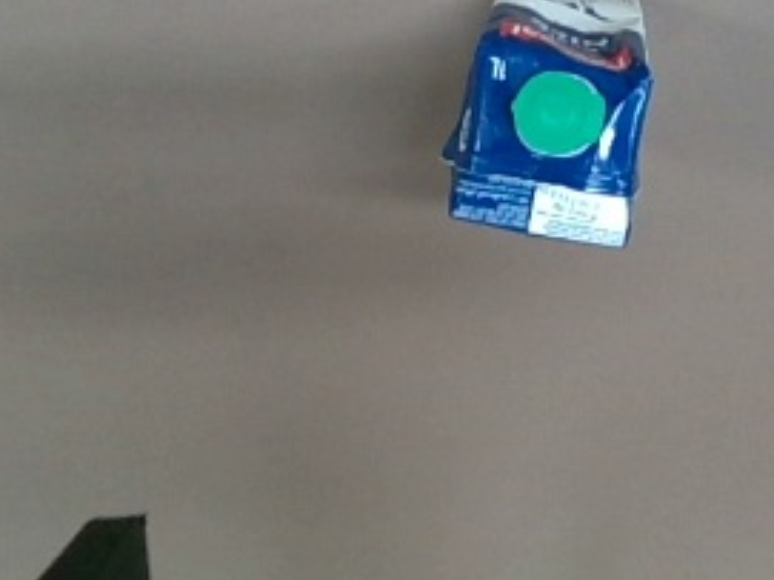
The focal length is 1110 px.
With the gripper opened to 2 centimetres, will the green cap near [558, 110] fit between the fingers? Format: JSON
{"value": false}
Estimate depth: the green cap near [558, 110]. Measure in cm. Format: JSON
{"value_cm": 42.1}
